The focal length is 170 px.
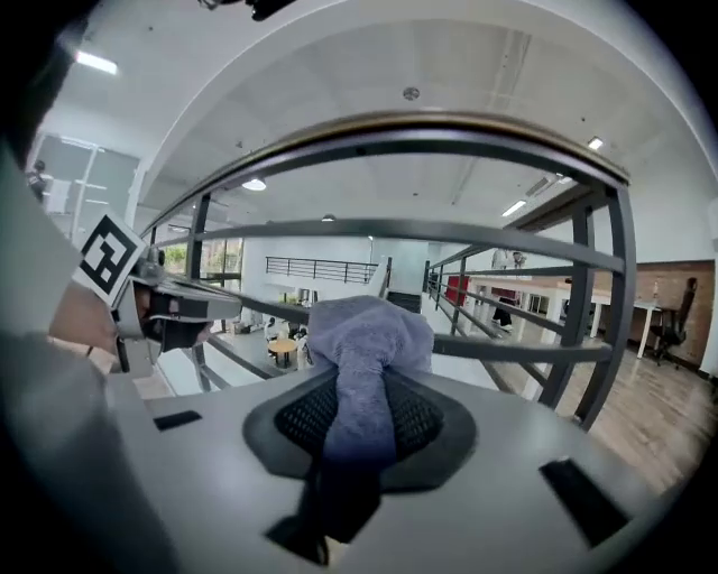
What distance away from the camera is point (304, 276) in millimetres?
7803

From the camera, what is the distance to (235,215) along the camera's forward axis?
5.281m

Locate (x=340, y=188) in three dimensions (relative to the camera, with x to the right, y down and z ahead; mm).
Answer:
(-690, -3502, 5778)

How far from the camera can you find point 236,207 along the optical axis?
525.1 cm

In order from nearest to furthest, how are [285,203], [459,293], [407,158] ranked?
1. [459,293]
2. [407,158]
3. [285,203]

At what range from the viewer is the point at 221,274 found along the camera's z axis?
21.516 ft

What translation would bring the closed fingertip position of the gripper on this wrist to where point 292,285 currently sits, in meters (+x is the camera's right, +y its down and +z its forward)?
(-3.263, 0.029, 7.869)

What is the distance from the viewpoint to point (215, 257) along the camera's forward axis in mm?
6245

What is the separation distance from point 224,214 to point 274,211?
2.591 m

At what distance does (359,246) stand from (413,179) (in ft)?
11.211

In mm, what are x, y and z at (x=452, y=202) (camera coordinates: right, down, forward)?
(3416, -2978, 5417)

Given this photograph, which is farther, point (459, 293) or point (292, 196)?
point (292, 196)

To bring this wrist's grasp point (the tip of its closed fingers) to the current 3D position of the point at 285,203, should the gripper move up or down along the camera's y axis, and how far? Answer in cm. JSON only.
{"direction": "up", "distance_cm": 370.0}

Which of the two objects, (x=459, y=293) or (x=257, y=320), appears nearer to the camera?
(x=459, y=293)

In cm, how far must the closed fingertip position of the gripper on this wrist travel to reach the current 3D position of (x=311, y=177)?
630.7

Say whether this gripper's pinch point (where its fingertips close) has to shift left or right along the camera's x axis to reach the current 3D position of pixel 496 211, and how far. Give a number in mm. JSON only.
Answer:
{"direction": "right", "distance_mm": 5024}

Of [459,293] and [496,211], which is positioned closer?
[459,293]

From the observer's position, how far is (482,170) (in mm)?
3265

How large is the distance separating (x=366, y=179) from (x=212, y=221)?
6.068m

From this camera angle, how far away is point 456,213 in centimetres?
553.8

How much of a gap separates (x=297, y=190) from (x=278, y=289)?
19.826ft

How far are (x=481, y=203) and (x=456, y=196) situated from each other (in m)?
1.083

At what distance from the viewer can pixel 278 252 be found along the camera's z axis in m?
8.439

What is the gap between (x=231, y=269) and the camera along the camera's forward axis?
23.187 ft

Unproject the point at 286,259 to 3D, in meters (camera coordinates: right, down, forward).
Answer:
(-3.651, -1.216, 8.126)

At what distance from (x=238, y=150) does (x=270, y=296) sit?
7507mm

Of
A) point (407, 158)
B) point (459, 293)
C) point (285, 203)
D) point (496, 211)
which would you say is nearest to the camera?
point (459, 293)
